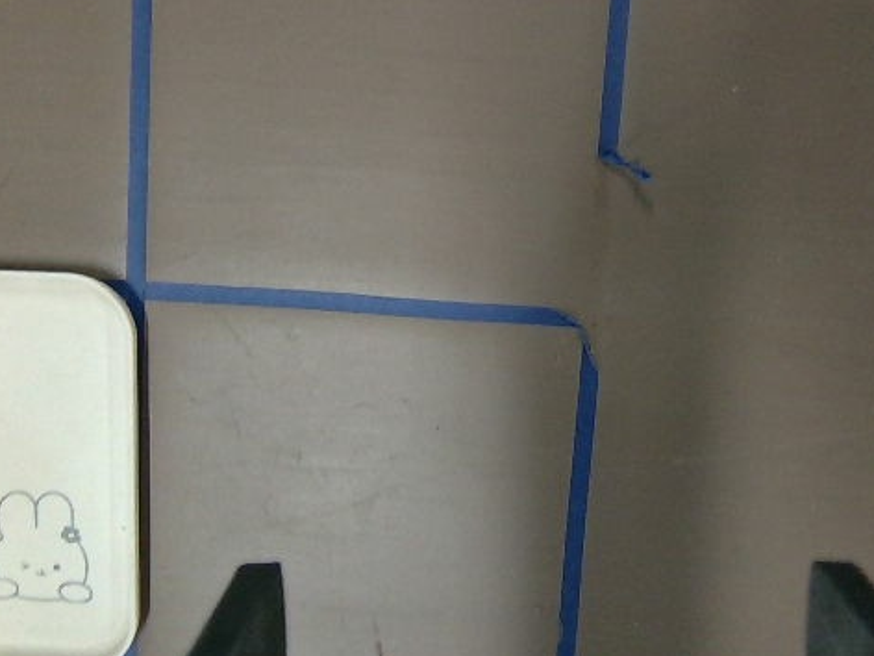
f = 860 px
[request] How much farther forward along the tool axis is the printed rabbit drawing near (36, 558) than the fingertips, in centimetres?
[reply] 29 centimetres.
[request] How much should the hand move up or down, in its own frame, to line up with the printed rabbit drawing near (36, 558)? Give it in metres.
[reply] Down: 0.13 metres.
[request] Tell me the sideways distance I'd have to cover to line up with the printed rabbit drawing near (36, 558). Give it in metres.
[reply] Left: 0.26 metres.
